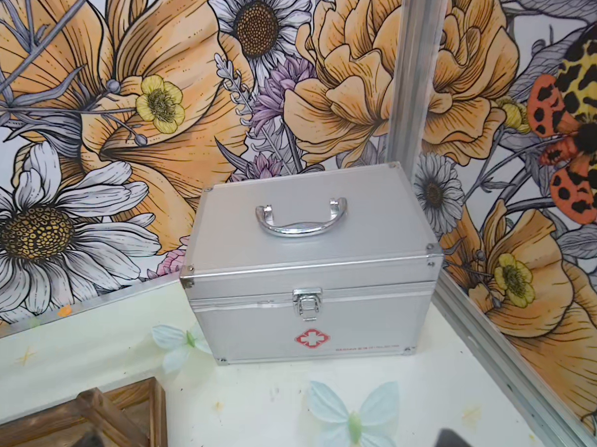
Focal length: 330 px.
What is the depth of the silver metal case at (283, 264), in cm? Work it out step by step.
Real span ~ 24.4 cm
Edges: (182, 270), (442, 255)
Apparent span = sqrt((442 - 182)**2 + (270 - 255)**2) = 260 px
Distance from the camera = focal length * real span / apparent span = 330 * 24.4 / 260 = 31.0 cm
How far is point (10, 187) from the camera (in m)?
0.425
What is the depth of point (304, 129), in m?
0.493
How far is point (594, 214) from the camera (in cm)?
30.0
